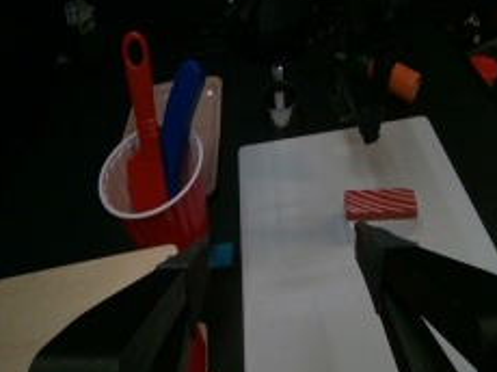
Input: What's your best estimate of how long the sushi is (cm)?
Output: Best guess, 7.5 centimeters.
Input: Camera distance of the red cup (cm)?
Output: Depth: 31.7 centimeters.
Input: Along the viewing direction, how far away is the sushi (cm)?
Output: The sushi sits about 36.4 centimeters away.
